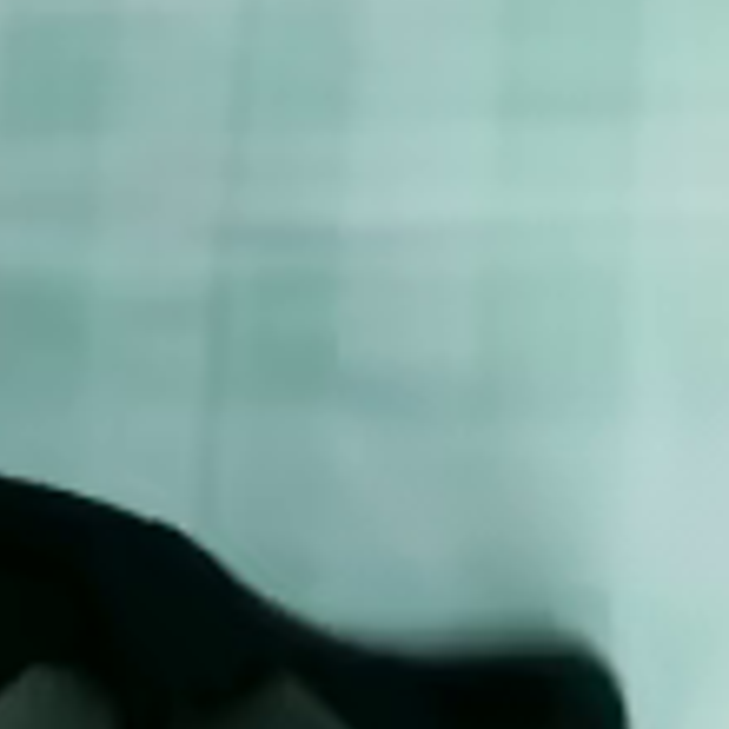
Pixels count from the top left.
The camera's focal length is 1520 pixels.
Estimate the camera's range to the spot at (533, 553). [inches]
about 16.0 in
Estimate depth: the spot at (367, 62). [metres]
about 0.439 m
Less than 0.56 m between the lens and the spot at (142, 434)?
yes
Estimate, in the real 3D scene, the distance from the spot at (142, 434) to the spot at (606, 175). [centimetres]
about 14.8 cm
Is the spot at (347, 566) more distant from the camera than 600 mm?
no
